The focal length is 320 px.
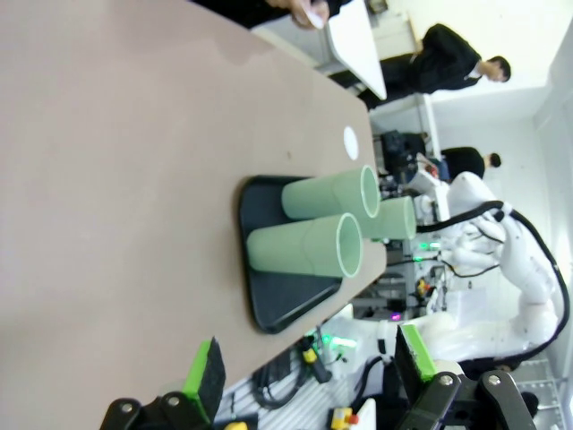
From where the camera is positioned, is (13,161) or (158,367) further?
(158,367)

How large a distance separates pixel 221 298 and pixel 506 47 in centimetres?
473.7

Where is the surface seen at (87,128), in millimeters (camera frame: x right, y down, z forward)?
(-218, -105, 310)

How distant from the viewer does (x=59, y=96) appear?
275 mm

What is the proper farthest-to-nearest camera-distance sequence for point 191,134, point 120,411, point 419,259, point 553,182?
point 553,182
point 419,259
point 191,134
point 120,411

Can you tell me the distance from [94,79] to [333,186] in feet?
1.25

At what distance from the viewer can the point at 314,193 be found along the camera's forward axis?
53.1cm

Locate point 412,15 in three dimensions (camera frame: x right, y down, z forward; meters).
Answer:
(1.827, -2.859, 3.607)

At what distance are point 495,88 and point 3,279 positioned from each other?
481.3 centimetres

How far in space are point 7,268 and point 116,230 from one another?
0.14 m

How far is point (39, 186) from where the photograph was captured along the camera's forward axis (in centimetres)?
25.4

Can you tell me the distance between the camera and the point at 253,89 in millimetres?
652

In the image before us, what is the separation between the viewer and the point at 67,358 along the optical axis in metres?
0.25

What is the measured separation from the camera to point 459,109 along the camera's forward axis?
13.131ft

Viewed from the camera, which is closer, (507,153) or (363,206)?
(363,206)

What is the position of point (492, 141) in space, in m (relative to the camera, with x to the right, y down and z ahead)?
(3.250, -1.233, 4.127)

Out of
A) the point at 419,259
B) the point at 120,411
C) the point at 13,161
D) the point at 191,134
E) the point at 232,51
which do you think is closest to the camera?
the point at 120,411

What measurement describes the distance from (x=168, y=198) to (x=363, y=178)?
30.8 centimetres

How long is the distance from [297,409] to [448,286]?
92.27 inches

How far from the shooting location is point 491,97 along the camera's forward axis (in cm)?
356.9

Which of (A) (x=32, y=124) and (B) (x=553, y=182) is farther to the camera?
(B) (x=553, y=182)

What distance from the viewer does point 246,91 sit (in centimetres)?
63.3

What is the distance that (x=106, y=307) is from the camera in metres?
0.31
